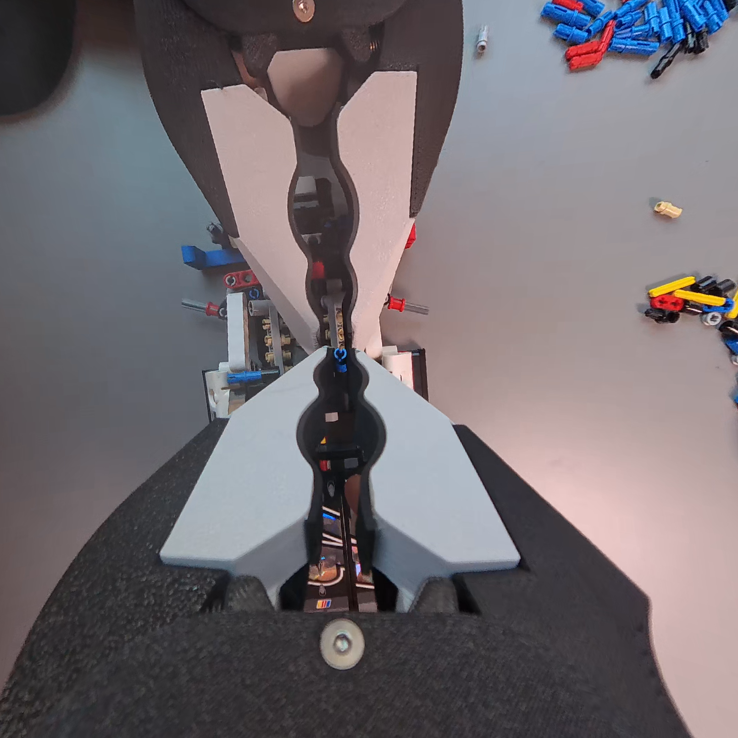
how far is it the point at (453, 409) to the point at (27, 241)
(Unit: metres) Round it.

I'd say 0.26 metres.

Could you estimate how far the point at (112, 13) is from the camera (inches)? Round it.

Looks like 8 inches.

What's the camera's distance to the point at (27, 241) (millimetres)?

Somewhere near 199 millimetres.

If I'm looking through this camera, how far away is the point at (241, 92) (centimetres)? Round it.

It's 11 centimetres away.

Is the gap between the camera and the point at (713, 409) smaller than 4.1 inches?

No.

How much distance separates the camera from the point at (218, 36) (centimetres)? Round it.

I'd estimate 10 centimetres.

